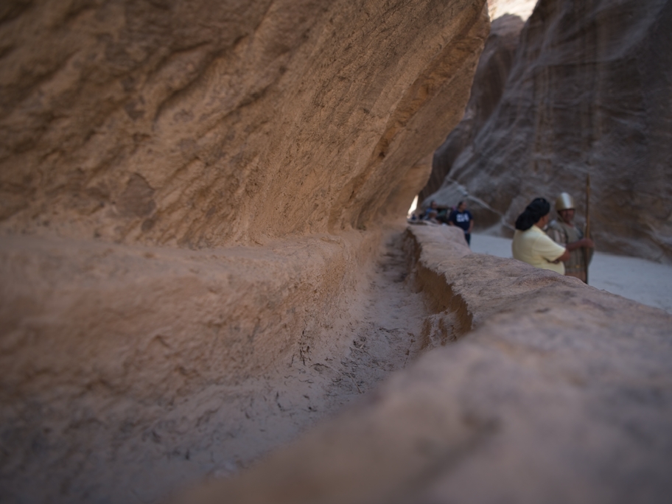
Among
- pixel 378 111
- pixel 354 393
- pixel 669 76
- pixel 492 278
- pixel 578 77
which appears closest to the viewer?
pixel 354 393

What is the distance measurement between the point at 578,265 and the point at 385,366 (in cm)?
326

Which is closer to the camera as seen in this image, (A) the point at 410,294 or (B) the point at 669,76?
(A) the point at 410,294

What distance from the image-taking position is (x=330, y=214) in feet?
9.49

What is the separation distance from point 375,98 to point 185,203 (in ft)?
5.26

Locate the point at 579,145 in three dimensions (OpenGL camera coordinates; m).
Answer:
(6.36, 2.77, -10.15)

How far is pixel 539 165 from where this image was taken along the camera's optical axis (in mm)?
11277

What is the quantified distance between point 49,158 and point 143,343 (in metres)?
0.59

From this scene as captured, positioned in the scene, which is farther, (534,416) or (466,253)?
(466,253)

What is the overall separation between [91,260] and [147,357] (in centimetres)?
30

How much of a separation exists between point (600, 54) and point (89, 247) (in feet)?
39.5

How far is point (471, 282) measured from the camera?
6.53ft

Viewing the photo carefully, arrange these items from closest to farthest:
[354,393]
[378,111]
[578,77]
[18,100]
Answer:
1. [18,100]
2. [354,393]
3. [378,111]
4. [578,77]

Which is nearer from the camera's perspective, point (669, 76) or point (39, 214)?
point (39, 214)

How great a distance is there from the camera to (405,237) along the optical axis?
5.86 meters

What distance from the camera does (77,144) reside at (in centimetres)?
114

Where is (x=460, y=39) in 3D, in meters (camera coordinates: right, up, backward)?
(1.13, 1.92, -3.53)

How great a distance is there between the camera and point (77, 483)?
92cm

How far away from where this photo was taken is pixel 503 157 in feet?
42.5

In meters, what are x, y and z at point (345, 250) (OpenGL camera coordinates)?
(0.06, 0.01, -2.59)

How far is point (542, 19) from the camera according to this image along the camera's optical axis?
450 inches

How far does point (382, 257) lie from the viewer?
4902mm

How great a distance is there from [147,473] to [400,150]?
3.94 meters
